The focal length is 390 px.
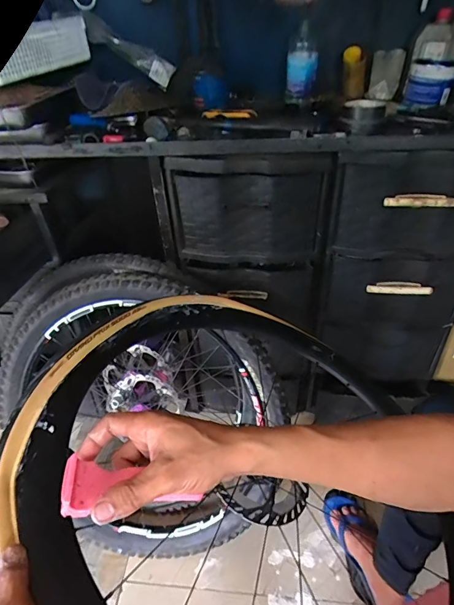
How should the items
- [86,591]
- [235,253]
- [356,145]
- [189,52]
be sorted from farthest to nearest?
1. [189,52]
2. [235,253]
3. [356,145]
4. [86,591]

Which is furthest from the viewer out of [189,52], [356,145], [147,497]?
[189,52]

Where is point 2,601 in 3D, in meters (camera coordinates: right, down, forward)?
(-0.172, 0.228, 0.297)

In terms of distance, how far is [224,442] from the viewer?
0.34 meters

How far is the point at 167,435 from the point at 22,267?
2.589ft

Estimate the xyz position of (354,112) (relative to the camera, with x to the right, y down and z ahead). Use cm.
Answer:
(24.5, -36.6, 74.9)

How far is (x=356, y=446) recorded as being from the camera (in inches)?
13.88

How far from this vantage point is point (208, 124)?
815 mm

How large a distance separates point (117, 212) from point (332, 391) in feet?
2.90

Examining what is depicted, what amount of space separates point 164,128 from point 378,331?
700 mm

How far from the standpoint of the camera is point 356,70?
3.319ft

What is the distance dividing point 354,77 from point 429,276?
0.56 metres

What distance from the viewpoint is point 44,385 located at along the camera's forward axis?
0.47 meters

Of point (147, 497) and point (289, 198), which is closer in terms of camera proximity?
point (147, 497)

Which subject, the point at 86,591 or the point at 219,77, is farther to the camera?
the point at 219,77

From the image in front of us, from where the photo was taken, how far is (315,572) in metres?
0.93

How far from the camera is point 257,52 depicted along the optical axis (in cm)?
92.7

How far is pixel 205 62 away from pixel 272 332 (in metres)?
0.74

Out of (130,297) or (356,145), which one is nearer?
(356,145)

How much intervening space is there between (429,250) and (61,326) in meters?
0.84

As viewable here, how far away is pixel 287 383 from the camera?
3.873 ft

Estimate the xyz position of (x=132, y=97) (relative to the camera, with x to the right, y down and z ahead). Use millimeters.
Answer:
(-202, -437, 827)

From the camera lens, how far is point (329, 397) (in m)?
1.08
